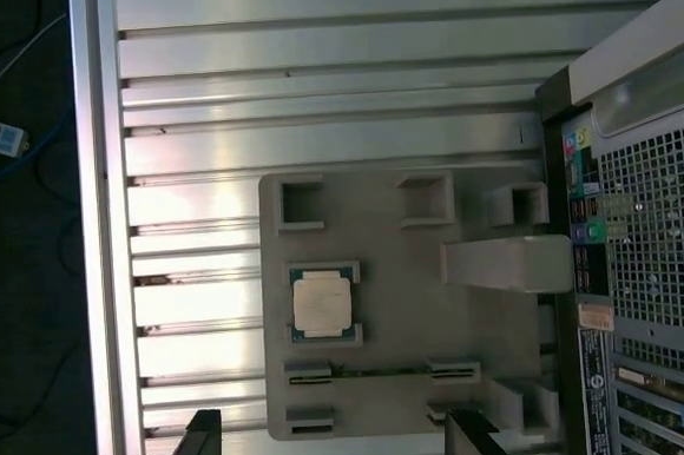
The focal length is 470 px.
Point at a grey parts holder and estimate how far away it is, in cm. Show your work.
Pixel: (396, 344)
Edges: (263, 307), (535, 296)
Size in the image = √((535 − 263)² + (307 − 296)²) = 272 px
Physical size ≈ 21.5 cm
Distance from the camera = focal length × physical size ÷ size in the image = 470 × 21.5 ÷ 272 = 37.2 cm
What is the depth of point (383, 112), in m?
0.38
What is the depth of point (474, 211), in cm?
36.8
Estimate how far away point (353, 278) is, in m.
0.35
